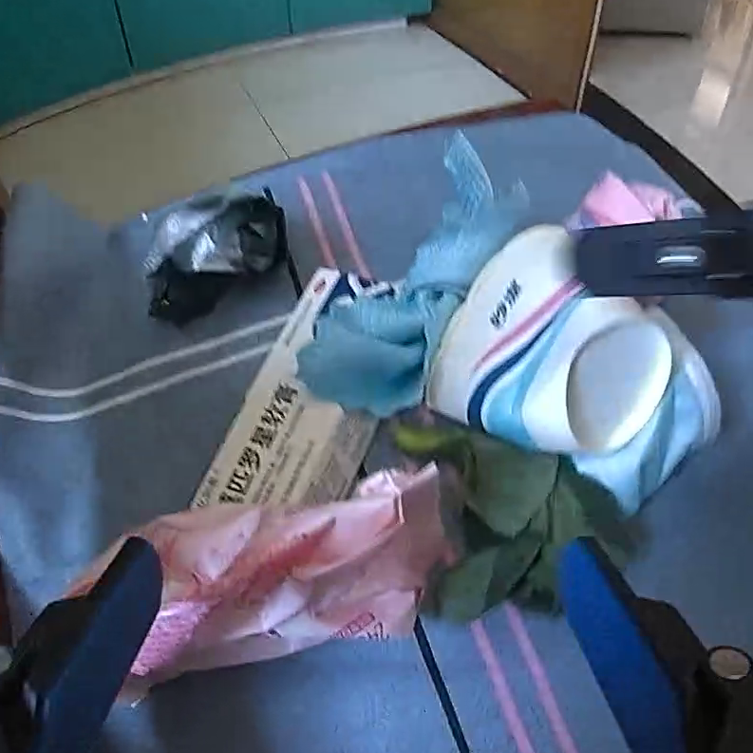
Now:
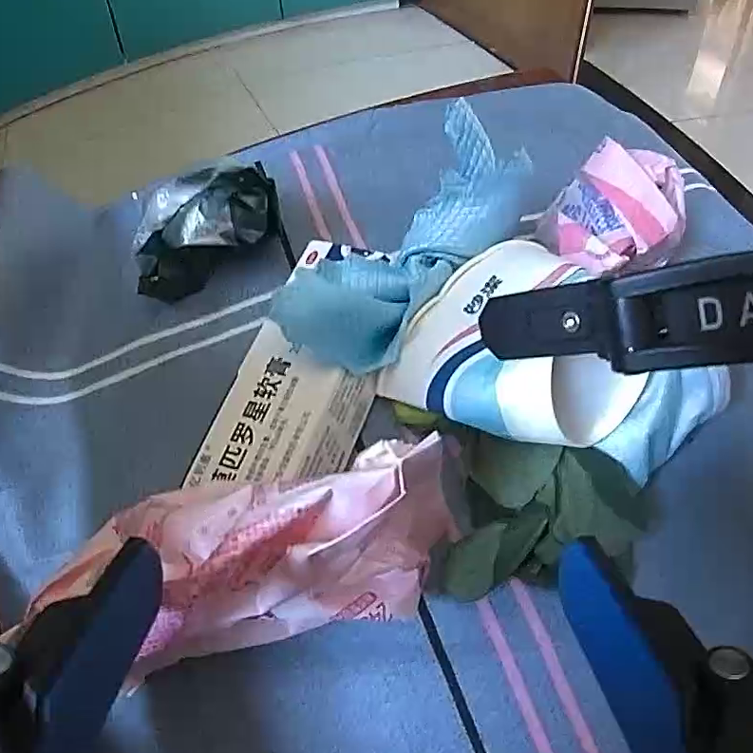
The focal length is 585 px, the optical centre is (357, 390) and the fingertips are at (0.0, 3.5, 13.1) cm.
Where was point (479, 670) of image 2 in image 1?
[470, 688]
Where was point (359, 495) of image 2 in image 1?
[360, 522]
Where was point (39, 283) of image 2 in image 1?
[51, 301]
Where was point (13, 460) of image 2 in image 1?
[25, 476]
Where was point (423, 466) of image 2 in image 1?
[422, 495]
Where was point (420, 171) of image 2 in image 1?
[424, 202]
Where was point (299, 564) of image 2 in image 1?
[302, 585]
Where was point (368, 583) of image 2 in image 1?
[367, 603]
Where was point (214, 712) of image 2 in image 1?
[215, 724]
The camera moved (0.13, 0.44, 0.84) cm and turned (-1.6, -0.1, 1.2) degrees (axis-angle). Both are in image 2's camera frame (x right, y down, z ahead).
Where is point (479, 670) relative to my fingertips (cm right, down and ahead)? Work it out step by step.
In image 1: (470, 688)
Lens distortion: too large to triangulate
Depth by eye ≈ 17.7 cm
Right of the camera ≈ 4.1 cm
Down from the camera ≈ 9.4 cm
Offset = (right, down, depth) - fingertips = (4.1, 9.4, 17.7) - (0.0, 3.5, 13.1) = (4.1, 5.9, 4.6) cm
Would closing now pinch that exact spot? no
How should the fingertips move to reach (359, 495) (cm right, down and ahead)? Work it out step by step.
In image 1: (360, 522)
Lens distortion: too large to triangulate
Depth by eye ≈ 13.3 cm
Right of the camera = (x - centre x) * depth / focal length = (359 - 357) * 13.3 / 585 = 0.0 cm
Down from the camera = (y - centre y) * depth / focal length = (495 - 390) * 13.3 / 585 = 2.4 cm
Offset = (right, down, depth) - fingertips = (0.0, 2.4, 13.3) - (0.0, 3.5, 13.1) = (0.0, -1.1, 0.2) cm
Would closing now pinch that exact spot? maybe
